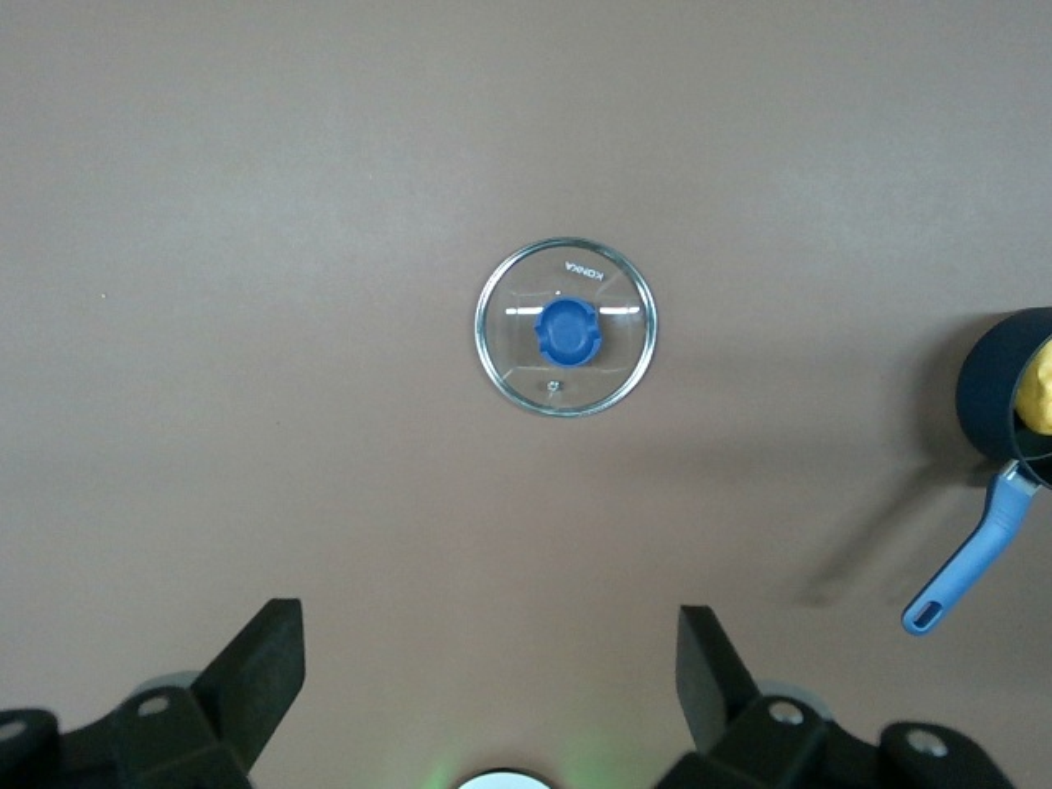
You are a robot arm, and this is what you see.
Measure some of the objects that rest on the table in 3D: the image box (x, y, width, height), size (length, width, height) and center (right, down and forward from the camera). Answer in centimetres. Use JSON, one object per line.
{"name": "glass pot lid", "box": [475, 238, 183, 178], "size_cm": [16.9, 16.5, 5.7], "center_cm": [3.8, -5.8, 58.7]}

